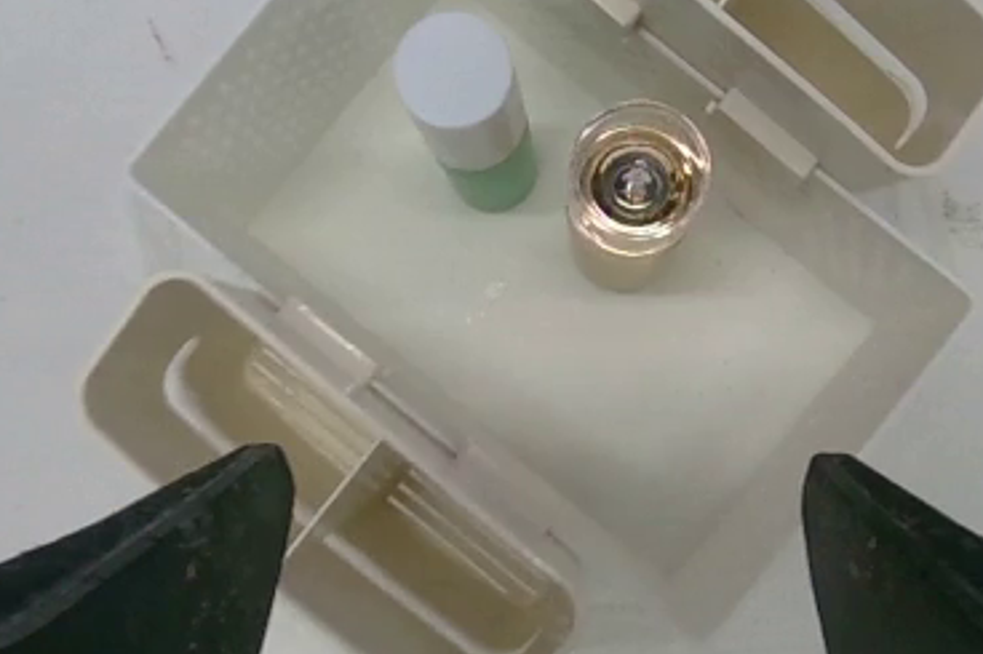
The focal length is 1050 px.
Centring the white compartmented box near (663, 388) horizontally in the photo means moving it to the left.
To place the white cap near (455, 81) at the white compartmented box near (663, 388), the robot would have to move it horizontally to the right in the image.
the on-screen vertical direction for getting the white compartmented box near (663, 388) to the white cap near (455, 81) is up
